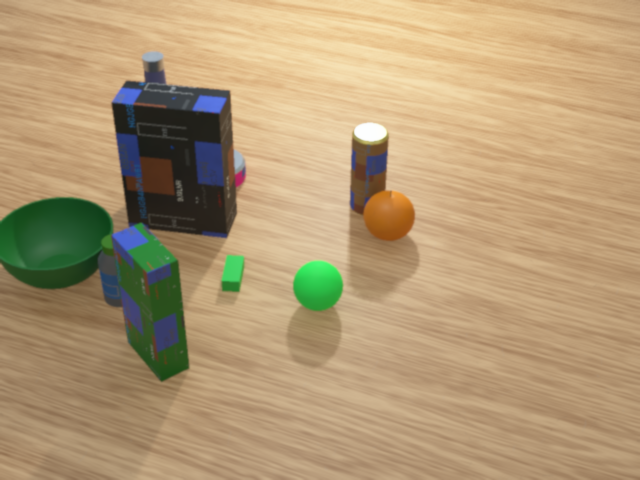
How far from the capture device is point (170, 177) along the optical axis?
138.4cm

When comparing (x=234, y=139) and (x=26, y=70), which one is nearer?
(x=234, y=139)

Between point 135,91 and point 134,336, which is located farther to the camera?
point 135,91

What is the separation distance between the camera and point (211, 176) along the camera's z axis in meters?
1.370

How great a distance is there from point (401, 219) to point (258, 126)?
0.395 m

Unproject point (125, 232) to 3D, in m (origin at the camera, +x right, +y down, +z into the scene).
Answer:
(-0.228, -0.009, 1.159)

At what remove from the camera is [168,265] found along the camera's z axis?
3.662 feet

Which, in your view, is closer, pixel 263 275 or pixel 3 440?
pixel 3 440

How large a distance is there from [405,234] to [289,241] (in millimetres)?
168

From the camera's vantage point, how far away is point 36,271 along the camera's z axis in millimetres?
1272

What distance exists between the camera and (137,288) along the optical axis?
1.149 metres

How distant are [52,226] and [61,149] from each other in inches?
9.84

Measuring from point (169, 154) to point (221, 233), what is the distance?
145 mm

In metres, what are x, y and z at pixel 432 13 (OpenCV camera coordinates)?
(0.230, -0.464, 2.022)

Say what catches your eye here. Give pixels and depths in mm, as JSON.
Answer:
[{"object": "block", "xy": [233, 273], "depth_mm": 1345}, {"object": "box", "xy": [151, 300], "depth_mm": 1128}]

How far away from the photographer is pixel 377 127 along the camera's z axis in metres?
1.424

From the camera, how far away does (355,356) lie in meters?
1.249

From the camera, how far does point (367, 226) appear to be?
4.640 feet
